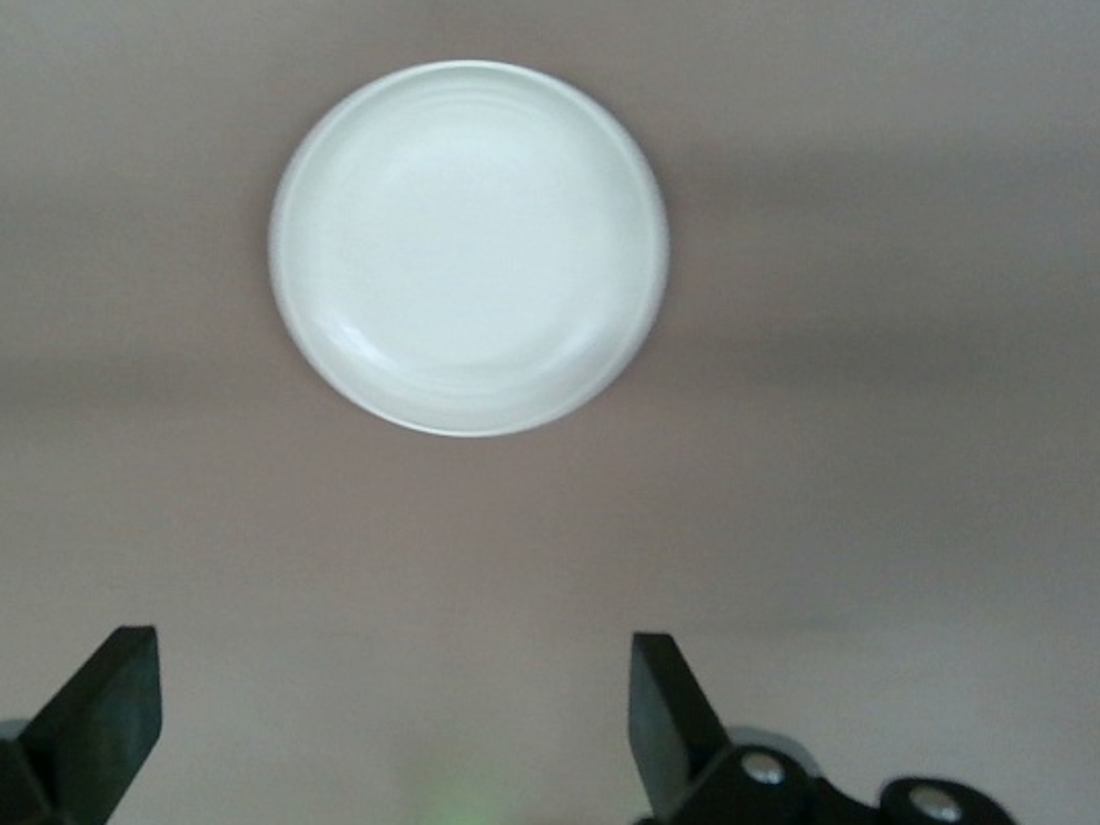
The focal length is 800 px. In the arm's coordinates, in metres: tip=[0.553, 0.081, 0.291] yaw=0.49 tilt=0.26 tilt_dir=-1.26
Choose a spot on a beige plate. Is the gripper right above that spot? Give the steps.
Beige plate: at (469, 245)
Going straight down, the gripper lands at: (454, 273)
Gap right in the image ≈ 0.007 m
Gap up in the image ≈ 0.015 m
Image right, in the arm's axes = (cos(yaw), sin(yaw)) = (cos(0.49), sin(0.49)) = (0.882, 0.471)
Image up, in the arm's axes = (-sin(yaw), cos(yaw)) = (-0.471, 0.882)
Move = gap right × image right + gap up × image up = 0.007 × (0.882, 0.471) + 0.015 × (-0.471, 0.882) = (-0.001, 0.017) m
New position = tip + move = (0.553, 0.081) + (-0.001, 0.017) = (0.552, 0.098) m
Length of the move = √((-0.001)² + 0.017²) = 0.017 m
Lined up (within 0.02 m)? 0.017 < 0.02, so yes
